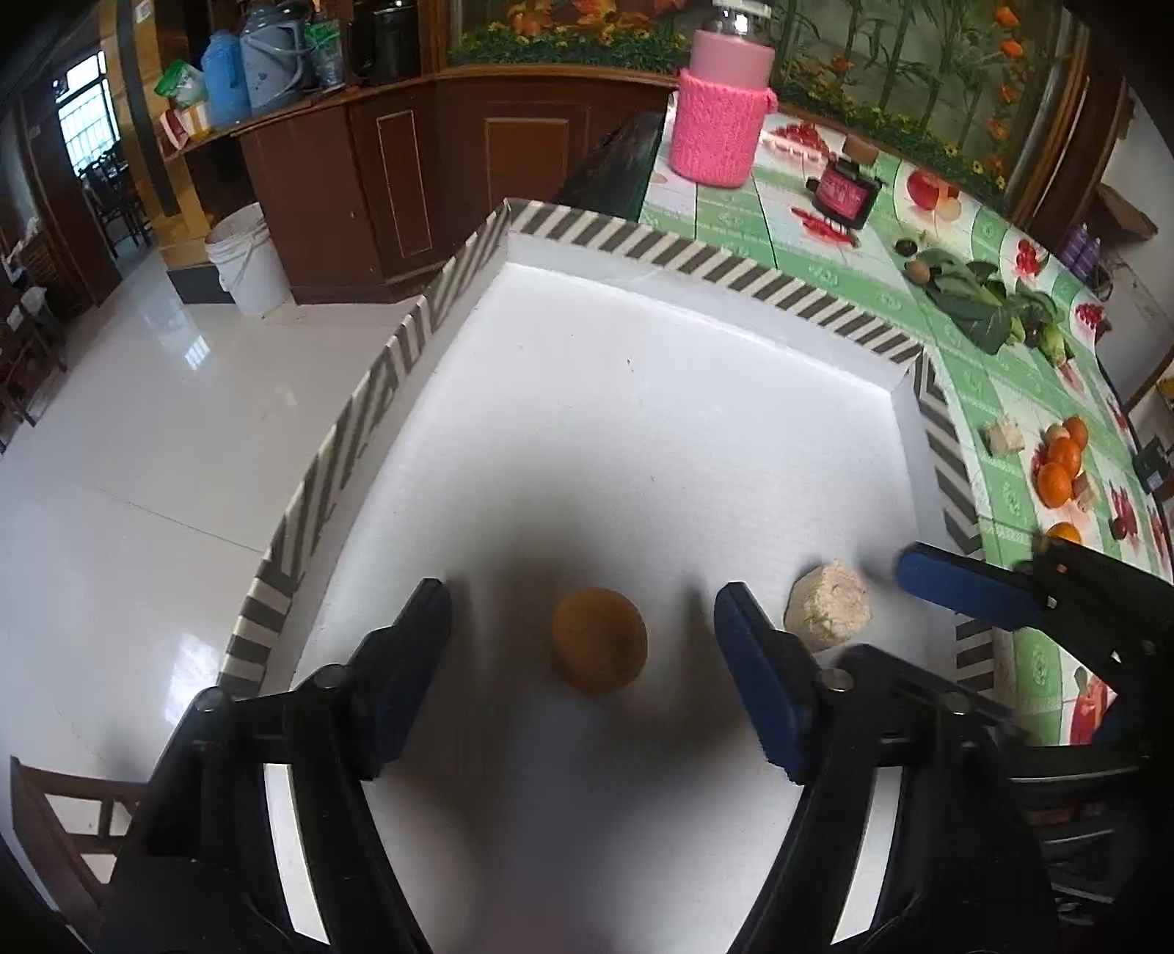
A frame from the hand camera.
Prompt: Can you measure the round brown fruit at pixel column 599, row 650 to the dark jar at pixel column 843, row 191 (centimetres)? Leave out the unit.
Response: 43.0

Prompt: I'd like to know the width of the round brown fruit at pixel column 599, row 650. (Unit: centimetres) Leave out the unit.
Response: 2.5

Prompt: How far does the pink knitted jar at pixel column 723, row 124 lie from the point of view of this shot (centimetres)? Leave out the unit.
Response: 27.0

